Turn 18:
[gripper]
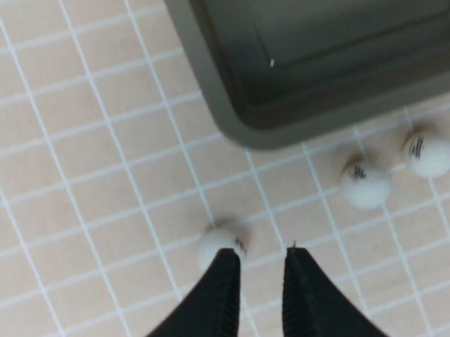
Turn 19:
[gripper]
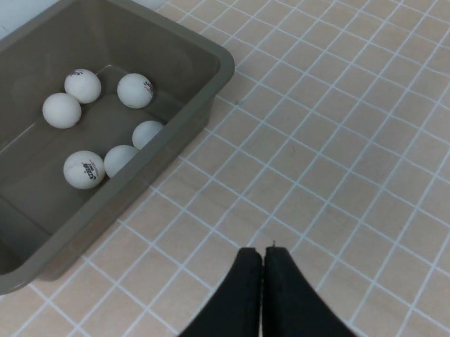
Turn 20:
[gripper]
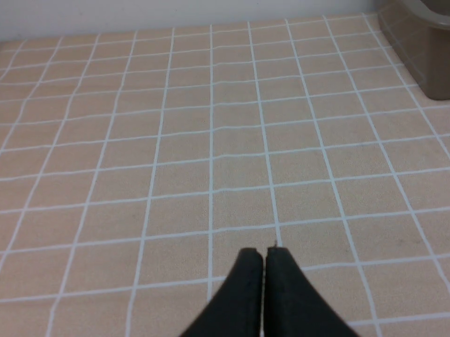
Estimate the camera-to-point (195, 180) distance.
The depth is 0.328 meters.
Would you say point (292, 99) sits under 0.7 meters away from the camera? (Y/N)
Y
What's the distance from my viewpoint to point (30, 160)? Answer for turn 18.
0.334 meters from the camera.
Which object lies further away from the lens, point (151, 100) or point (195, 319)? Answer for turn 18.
Point (151, 100) lies farther out.
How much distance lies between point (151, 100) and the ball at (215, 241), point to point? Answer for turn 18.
That's roughly 0.122 meters.
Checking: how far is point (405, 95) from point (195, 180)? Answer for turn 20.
Looks like 0.213 meters.
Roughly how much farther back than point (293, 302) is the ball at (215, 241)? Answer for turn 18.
I'd say 0.232 meters.
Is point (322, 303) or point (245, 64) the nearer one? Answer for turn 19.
It looks like point (322, 303) is nearer.
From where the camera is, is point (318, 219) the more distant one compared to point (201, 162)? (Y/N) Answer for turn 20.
N
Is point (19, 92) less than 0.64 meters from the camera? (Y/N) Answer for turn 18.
Y
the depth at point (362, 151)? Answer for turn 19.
Point (362, 151) sits about 0.482 meters away.
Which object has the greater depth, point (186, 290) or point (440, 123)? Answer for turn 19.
Point (440, 123) is farther.
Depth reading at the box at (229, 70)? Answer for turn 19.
Around 0.441 meters.
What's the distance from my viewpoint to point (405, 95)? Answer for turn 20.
Around 0.385 meters.
